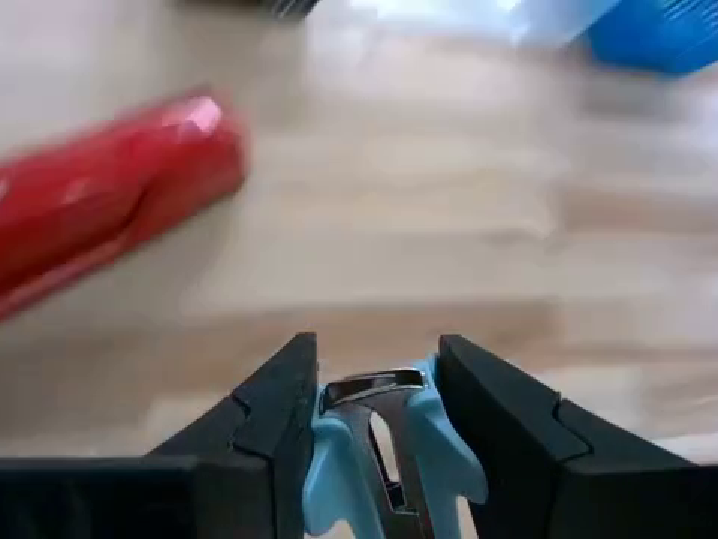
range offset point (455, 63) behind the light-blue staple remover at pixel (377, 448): 25.5 centimetres
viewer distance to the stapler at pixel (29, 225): 17.5 centimetres
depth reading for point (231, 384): 23.0 centimetres
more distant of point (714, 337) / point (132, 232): point (714, 337)
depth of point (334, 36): 31.7 centimetres
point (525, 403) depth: 7.1 centimetres
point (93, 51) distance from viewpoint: 25.9 centimetres
